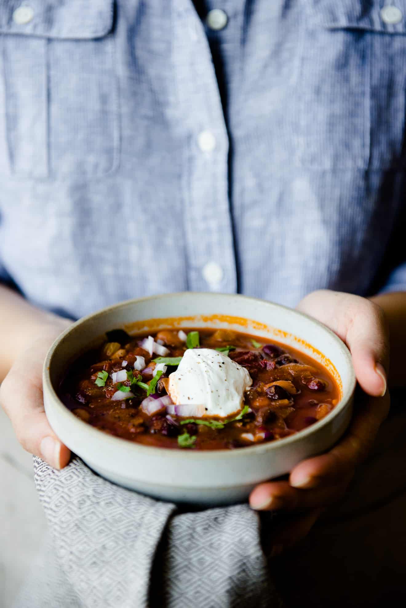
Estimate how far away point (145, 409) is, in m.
0.482
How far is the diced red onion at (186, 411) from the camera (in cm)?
46.4
